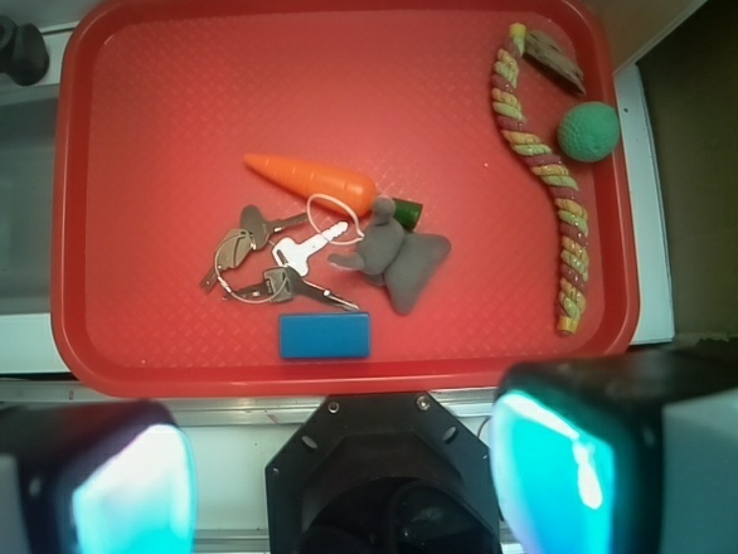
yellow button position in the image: Not in the image.
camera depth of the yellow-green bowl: No yellow-green bowl in view.
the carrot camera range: 0.30 m.
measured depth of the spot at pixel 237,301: 0.30 m.
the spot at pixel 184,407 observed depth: 0.30 m.
